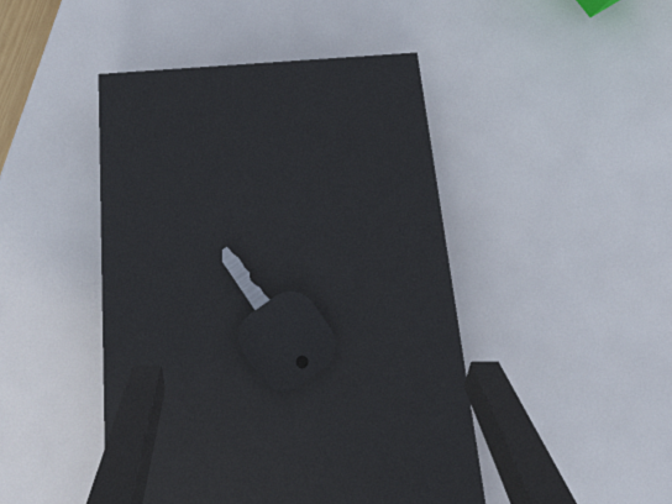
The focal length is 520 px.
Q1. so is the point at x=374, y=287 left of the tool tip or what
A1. No

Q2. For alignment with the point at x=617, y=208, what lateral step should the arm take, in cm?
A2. Right by 12.7cm

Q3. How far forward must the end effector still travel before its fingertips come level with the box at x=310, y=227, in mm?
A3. 63mm

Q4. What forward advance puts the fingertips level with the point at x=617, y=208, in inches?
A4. 3.5in

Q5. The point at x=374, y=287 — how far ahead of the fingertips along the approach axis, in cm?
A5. 4.9cm

